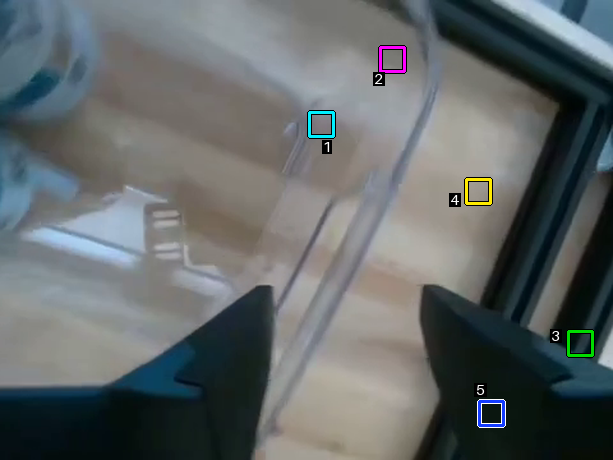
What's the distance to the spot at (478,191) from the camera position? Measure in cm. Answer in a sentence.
In this image, the depth of the spot at (478,191) is roughly 22.9 centimeters.
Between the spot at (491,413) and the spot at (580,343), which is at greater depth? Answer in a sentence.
When the spot at (491,413) and the spot at (580,343) are compared by camera distance, the farther is the spot at (580,343).
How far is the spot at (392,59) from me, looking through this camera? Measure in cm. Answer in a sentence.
Looking through the camera, the spot at (392,59) is about 21.0 centimeters away.
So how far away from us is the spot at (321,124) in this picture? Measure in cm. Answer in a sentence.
The estimated depth of the spot at (321,124) from the camera is 20.8 centimeters.
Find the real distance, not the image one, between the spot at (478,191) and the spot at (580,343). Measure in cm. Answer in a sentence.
The distance from the spot at (478,191) to the spot at (580,343) is 10.7 centimeters.
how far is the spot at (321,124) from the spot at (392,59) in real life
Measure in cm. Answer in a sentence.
In the real scene, the spot at (392,59) and the spot at (321,124) are separated by 5.0 centimeters, point to point.
